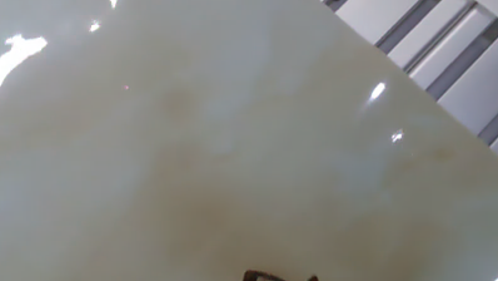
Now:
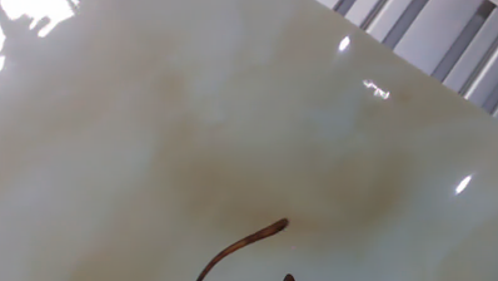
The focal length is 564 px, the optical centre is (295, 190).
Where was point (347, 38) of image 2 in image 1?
[385, 80]
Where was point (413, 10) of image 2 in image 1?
[465, 61]
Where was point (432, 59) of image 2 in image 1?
[480, 118]
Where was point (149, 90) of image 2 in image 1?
[153, 108]
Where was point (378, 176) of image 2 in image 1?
[401, 243]
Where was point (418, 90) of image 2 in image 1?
[460, 152]
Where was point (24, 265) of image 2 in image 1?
out of view
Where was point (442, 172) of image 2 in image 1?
[476, 250]
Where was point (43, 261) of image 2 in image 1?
out of view
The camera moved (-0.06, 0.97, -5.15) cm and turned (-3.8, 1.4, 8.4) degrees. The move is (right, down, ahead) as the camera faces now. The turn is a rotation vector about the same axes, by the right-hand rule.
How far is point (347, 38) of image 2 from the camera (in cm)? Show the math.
In image 1: (385, 80)
Lens distortion: small
With the camera's turn undone = (385, 80) rotated by (3.8, -1.4, -8.4) degrees = (352, 30)
Disparity in y = 30 - 38 = -8 px, too small to triangulate
Depth by eye ~ 37.5 cm
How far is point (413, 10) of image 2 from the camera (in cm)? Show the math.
In image 1: (465, 61)
Lens distortion: small
With the camera's turn undone = (465, 61) rotated by (3.8, -1.4, -8.4) degrees = (430, -1)
Disparity in x = 430 - 413 = 17 px
Pixels from centre = 430 - 295 = 135 px
Depth = (focal length * move right - pixels from centre * move ahead) / disparity = (564 * (-0.06) - 135 * (-5.15)) / 17 = (-33.84 - (-695.25)) / 17 = 661.41 / 17 = 38.9 cm
